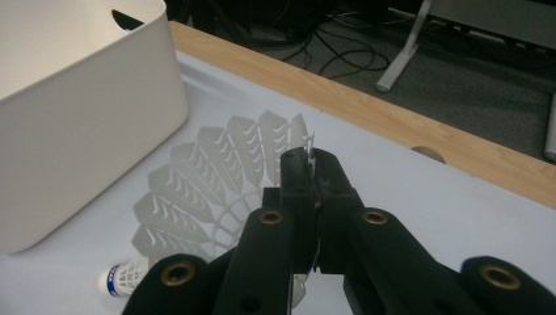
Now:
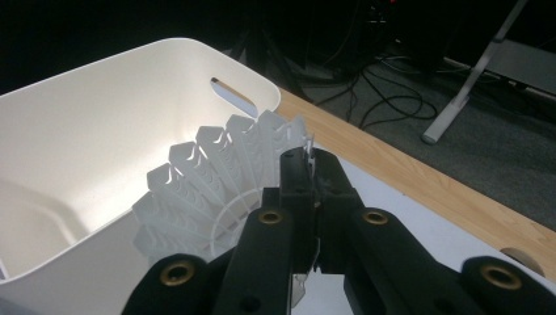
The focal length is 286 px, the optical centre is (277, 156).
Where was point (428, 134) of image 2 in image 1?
[381, 84]
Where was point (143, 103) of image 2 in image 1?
[41, 41]
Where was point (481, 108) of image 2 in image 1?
[430, 54]
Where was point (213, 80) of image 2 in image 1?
[113, 12]
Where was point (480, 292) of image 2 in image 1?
on the gripper
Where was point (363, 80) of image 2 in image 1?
[316, 39]
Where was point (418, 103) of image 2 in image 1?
[371, 55]
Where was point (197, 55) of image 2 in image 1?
out of view
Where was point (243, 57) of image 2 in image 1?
[189, 23]
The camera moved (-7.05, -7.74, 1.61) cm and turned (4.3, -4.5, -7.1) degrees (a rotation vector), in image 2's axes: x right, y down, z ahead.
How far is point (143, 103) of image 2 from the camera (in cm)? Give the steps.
Same point in image 1: (41, 41)
Lens distortion: small
With the camera's turn undone = (41, 41) rotated by (-4.3, 4.5, 7.1) degrees = (96, 46)
Parallax in y = 46 - 103 = -57 px
Pixels from centre = 46 - 156 = -110 px
Depth = (focal length · move down - pixels from centre · move ahead) / parallax = (286 · (-7.74) - (-110) · 1.61) / (-57) = (-2213.64 - (-177.1)) / (-57) = -2036.54 / (-57) = 35.7 cm
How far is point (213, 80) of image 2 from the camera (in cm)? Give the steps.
Same point in image 1: (113, 12)
Lens distortion: small
With the camera's turn undone = (113, 12) rotated by (-4.3, 4.5, 7.1) degrees = (163, 26)
Parallax in y = 26 - 80 = -54 px
Pixels from centre = 26 - 156 = -130 px
Depth = (focal length · move down - pixels from centre · move ahead) / parallax = (286 · (-7.74) - (-130) · 1.61) / (-54) = (-2213.64 - (-209.3)) / (-54) = -2004.34 / (-54) = 37.1 cm
